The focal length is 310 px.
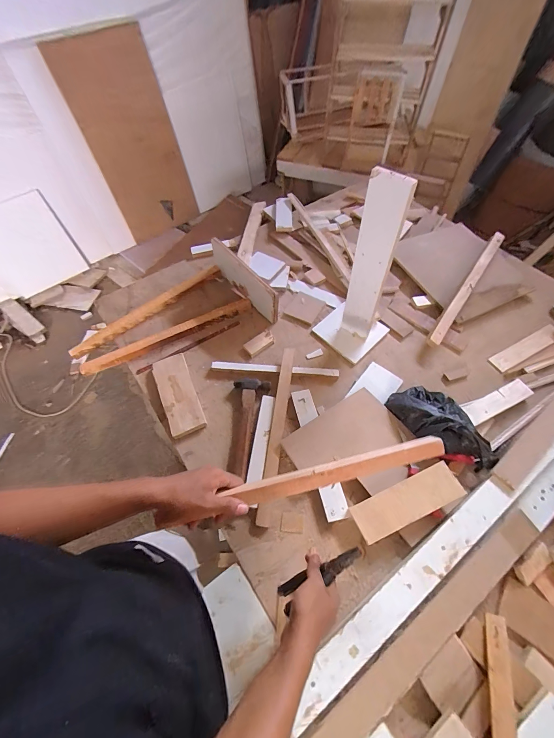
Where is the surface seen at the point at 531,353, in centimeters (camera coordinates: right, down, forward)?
(67.7, -4.0, 82.6)

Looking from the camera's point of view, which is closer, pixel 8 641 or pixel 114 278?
pixel 8 641

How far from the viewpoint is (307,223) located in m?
1.19

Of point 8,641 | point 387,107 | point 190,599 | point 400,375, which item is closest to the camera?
point 8,641

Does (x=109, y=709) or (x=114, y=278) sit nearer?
(x=109, y=709)

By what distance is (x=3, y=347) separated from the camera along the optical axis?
1793mm

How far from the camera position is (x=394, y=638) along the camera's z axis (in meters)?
0.50

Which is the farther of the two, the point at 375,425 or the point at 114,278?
the point at 114,278

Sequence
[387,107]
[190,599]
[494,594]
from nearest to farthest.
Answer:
[190,599] → [494,594] → [387,107]

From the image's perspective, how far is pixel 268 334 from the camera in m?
0.87

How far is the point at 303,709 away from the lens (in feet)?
1.50

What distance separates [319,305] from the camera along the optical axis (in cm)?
93.3

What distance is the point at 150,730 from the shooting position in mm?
283

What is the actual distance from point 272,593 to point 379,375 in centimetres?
52.9

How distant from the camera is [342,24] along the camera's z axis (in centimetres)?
167.8

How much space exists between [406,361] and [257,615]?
2.159ft

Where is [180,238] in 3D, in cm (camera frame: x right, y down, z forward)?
(-68.9, -93.2, 221.5)

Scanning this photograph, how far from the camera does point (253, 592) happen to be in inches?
22.21

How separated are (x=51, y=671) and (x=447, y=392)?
2.716 feet

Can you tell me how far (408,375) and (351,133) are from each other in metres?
1.56

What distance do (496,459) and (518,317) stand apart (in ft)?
1.57

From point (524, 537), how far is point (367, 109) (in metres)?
1.94

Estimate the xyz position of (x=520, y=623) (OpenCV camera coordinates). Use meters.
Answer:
(0.413, 0.432, 0.525)
